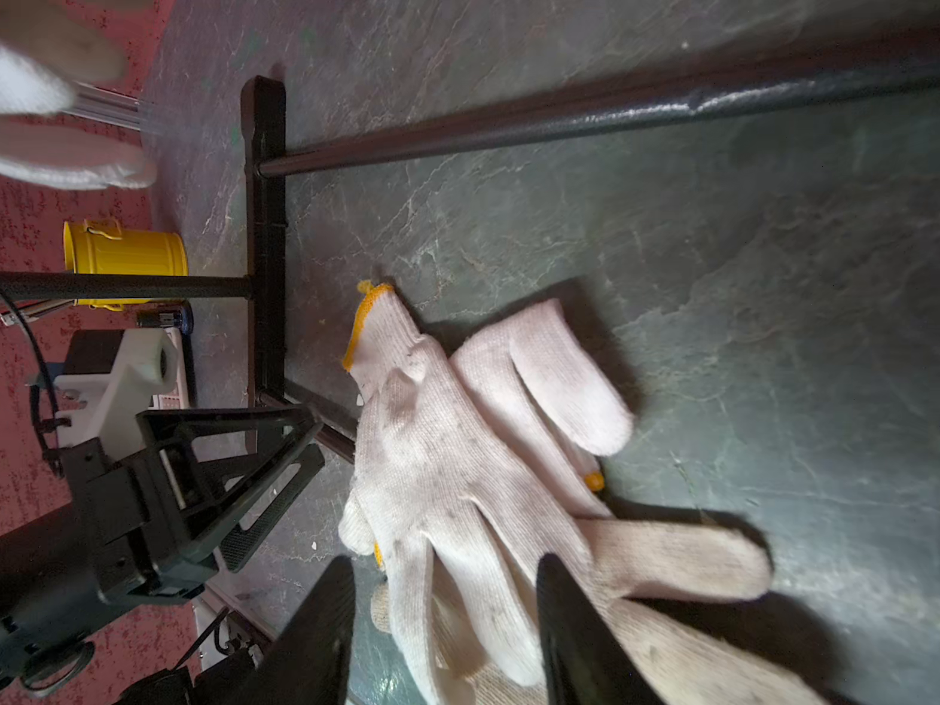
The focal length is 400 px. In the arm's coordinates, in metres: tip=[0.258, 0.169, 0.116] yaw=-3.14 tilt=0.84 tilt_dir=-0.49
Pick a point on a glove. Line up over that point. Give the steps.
Glove: at (447, 497)
Spot straight below the gripper: (620, 461)
Error right in the image ≈ -0.053 m
Error up in the image ≈ -0.017 m
Image right, in the arm's axes = (cos(yaw), sin(yaw)) = (cos(-3.14), sin(-3.14)) = (-1.000, -0.002)
Image up, in the arm's axes = (-sin(yaw), cos(yaw)) = (0.002, -1.000)
Move = error right × image right + error up × image up = -0.053 × (-1.000, -0.002) + (-0.017) × (0.002, -1.000) = (0.053, 0.017) m
New position = tip + move = (0.258, 0.169) + (0.053, 0.017) = (0.311, 0.186) m
Length of the move = √(0.053² + 0.017²) = 0.056 m
Lined up to begin with (within 0.02 m)? 0.056 ≥ 0.02, so no
